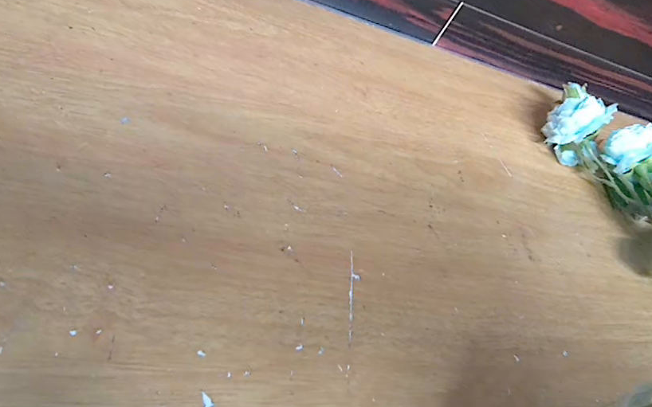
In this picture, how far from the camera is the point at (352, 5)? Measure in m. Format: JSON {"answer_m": 0.533}
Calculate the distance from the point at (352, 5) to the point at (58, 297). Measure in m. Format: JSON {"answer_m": 0.397}
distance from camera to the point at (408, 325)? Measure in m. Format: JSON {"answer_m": 0.320}
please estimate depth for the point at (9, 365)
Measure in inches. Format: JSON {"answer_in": 8.6}
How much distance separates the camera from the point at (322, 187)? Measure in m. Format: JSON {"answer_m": 0.359}
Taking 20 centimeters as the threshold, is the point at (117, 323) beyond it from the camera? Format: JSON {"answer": true}
